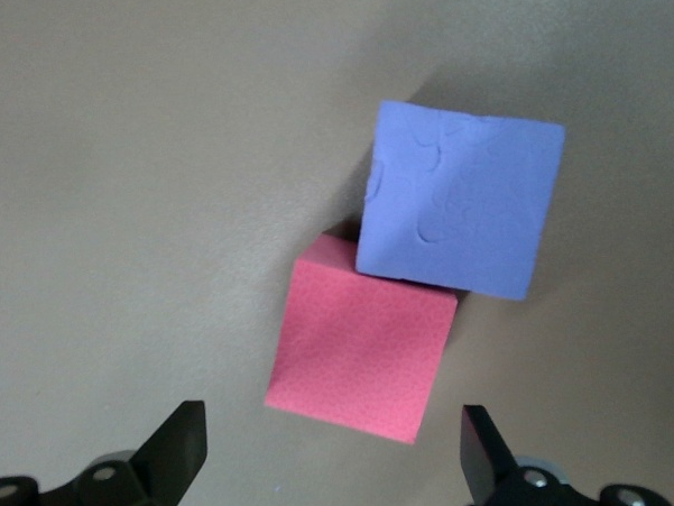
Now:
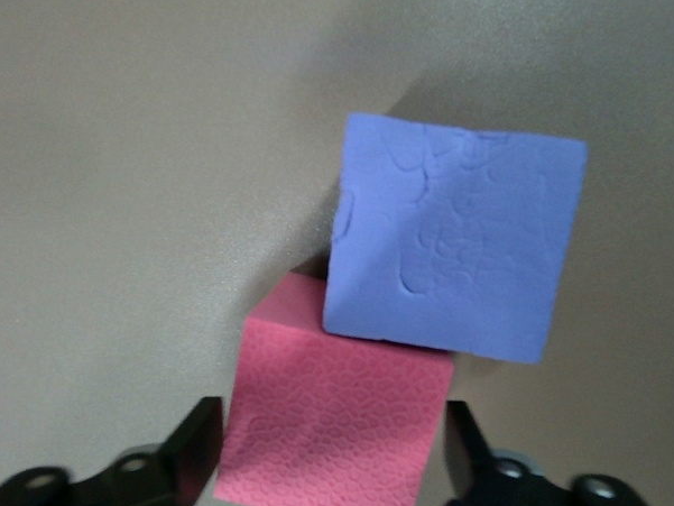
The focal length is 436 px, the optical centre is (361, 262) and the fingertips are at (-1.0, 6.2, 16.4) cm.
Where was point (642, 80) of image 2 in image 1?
[624, 76]
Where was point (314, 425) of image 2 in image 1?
[346, 346]
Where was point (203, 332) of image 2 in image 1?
[247, 284]
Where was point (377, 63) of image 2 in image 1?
[400, 58]
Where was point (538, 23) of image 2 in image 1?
[537, 26]
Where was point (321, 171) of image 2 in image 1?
[351, 149]
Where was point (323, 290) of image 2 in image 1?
[355, 240]
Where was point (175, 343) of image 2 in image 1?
[223, 293]
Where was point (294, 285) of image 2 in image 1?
[327, 242]
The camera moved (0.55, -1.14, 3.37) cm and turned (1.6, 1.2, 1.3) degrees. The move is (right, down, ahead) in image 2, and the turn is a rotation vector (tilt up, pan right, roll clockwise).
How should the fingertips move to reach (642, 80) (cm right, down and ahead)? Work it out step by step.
In image 1: (624, 76)
Lens distortion: small
Without the rotation = (624, 76) rotated by (-1.6, -1.2, -1.3) degrees = (605, 87)
Shift in x = 605 - 642 = -37 px
Pixels from centre = 605 - 361 = 244 px
Depth = (focal length * move right - pixels from centre * move ahead) / shift = (436 * 0.55 - 244 * 3.37) / (-37) = (239.8 - 822.28) / (-37) = -582.48 / (-37) = 15.7 cm
Right of the camera ≈ 10.2 cm
Down from the camera ≈ -6.7 cm
Offset = (right, down, depth) - fingertips = (10.2, -6.7, 15.7) - (-1.0, 6.2, 16.4) = (11.2, -12.9, -0.7) cm
Between the fingers? no
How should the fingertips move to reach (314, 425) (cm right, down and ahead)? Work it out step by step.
In image 1: (346, 346)
Lens distortion: small
Without the rotation = (346, 346) rotated by (-1.6, -1.2, -1.3) degrees = (339, 359)
Shift in y = 359 - 425 = -66 px
Pixels from centre = 359 - 262 = 97 px
Depth = (focal length * move down - pixels from centre * move ahead) / shift = (436 * (-1.14) - 97 * 3.37) / (-66) = (-497.04 - 326.89) / (-66) = -823.93 / (-66) = 12.5 cm
Right of the camera = (x - centre x) * depth / focal length = (314 - 361) * 12.5 / 436 = -1.3 cm
Down from the camera = (y - centre y) * depth / focal length = (425 - 262) * 12.5 / 436 = 4.7 cm
Offset = (right, down, depth) - fingertips = (-1.3, 4.7, 12.5) - (-1.0, 6.2, 16.4) = (-0.3, -1.5, -3.9) cm
Between the fingers? no
